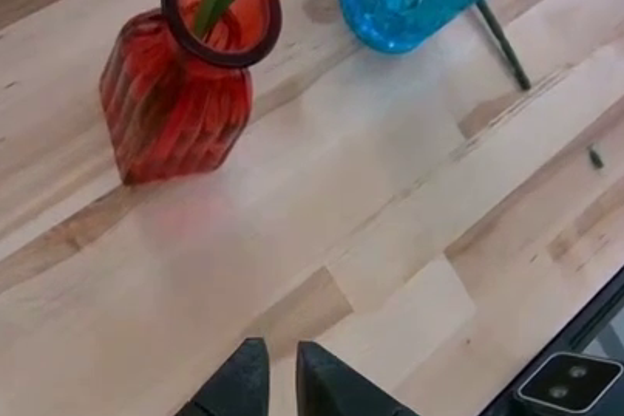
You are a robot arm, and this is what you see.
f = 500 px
distance left right from fingers to the red vase located at (181,82)?
3.0cm to the left
vertical offset, wrist-cam image, gripper line to the red vase located at (181,82)
6.0cm up
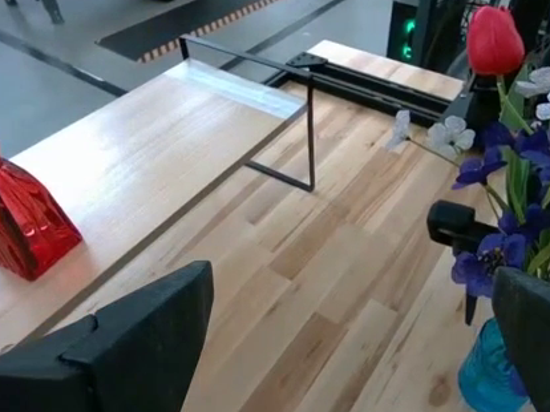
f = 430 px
distance left right from fingers to the red vase located at (5,215)?
23.5cm to the left
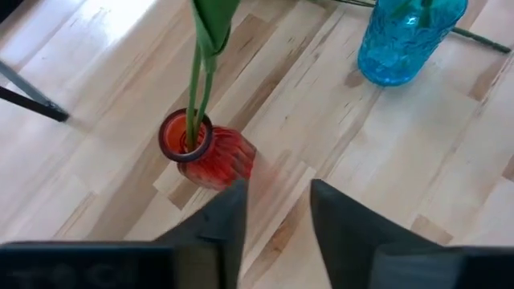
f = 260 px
distance left right from fingers to the vase located at (204,152)?
4.6cm to the left
